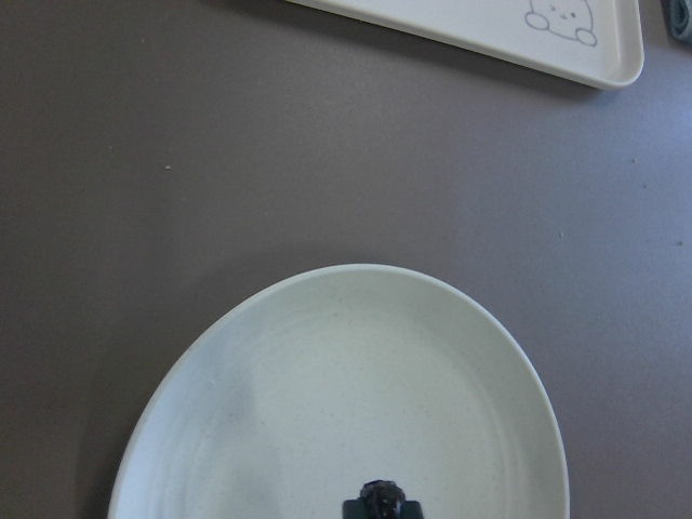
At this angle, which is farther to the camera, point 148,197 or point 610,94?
point 610,94

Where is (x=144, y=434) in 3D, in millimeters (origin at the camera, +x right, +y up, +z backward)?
(-73, -62, -182)

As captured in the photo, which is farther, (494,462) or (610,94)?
(610,94)

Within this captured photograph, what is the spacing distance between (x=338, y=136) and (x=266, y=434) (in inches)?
5.91

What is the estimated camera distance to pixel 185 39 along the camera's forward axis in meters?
0.244

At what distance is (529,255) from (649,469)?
143 millimetres

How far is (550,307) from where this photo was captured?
0.289 metres

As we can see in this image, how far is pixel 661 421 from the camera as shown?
11.86 inches

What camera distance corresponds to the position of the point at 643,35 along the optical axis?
366 mm

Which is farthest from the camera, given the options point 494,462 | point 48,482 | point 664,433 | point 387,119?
point 664,433

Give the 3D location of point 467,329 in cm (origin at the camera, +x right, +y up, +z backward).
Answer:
(5.9, -3.3, -24.7)

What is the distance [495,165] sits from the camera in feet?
0.966

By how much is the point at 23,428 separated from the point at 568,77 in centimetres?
34.6

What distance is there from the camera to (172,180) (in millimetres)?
229

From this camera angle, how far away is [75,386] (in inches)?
7.89

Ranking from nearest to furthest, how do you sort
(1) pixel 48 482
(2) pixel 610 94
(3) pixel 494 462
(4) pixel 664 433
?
(1) pixel 48 482 < (3) pixel 494 462 < (4) pixel 664 433 < (2) pixel 610 94

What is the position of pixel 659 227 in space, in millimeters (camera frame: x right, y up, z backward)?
(207, 23, -332)

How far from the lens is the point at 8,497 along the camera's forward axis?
186 mm

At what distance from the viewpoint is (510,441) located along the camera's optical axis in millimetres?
250

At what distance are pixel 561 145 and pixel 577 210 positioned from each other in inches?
1.67

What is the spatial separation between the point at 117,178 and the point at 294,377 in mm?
118

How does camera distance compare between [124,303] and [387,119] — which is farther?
[387,119]

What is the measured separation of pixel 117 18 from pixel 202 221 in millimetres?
103
